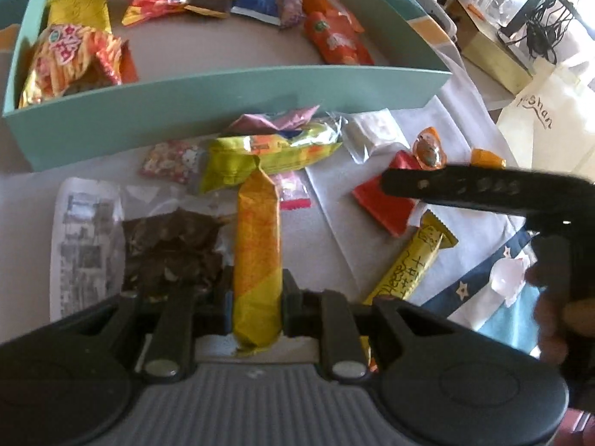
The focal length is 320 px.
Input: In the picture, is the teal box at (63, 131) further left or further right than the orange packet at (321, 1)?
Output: left
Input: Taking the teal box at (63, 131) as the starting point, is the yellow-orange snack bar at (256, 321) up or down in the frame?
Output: down
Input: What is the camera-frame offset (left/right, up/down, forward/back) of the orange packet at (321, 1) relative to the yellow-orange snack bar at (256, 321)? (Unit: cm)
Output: right 8.1, up 28.4, forward 21.9
